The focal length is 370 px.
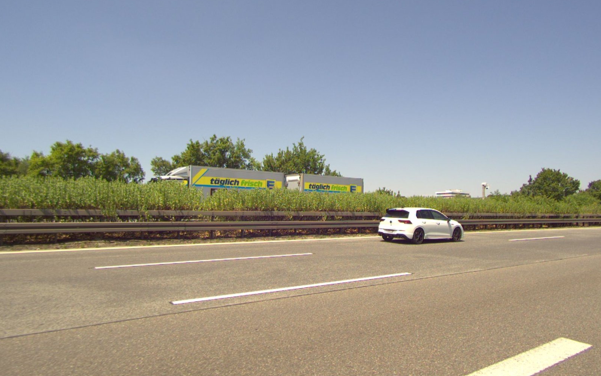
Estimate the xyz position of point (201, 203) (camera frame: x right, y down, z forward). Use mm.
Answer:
(-3943, 590, 14595)

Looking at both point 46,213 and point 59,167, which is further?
point 59,167

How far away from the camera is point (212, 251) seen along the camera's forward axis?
1074 centimetres

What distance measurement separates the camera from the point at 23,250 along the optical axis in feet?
31.6

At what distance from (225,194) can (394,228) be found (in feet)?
22.7

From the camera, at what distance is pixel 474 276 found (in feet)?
25.9

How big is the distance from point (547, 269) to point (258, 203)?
33.7 ft

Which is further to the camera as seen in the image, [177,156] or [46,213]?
[177,156]

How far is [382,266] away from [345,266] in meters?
0.85

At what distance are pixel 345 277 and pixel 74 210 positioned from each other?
30.5ft

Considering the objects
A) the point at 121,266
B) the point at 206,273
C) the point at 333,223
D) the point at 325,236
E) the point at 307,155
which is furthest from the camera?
the point at 307,155

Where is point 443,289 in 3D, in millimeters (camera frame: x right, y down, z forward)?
(2504, 1719, 6568)

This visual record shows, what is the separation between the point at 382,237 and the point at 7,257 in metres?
11.5

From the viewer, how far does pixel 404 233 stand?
14.8 metres

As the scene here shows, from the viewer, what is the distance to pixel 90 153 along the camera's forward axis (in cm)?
3117

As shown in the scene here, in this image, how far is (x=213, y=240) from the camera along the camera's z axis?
43.6 feet

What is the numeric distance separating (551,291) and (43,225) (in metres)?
13.1

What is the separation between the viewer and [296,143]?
45699mm

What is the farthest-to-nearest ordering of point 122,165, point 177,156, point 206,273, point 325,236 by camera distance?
point 177,156 > point 122,165 > point 325,236 > point 206,273

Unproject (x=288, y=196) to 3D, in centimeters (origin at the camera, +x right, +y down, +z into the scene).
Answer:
(-56, 35, 1677)

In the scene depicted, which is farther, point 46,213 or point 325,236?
point 325,236

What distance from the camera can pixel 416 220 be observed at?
50.0ft

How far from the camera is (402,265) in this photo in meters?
9.02
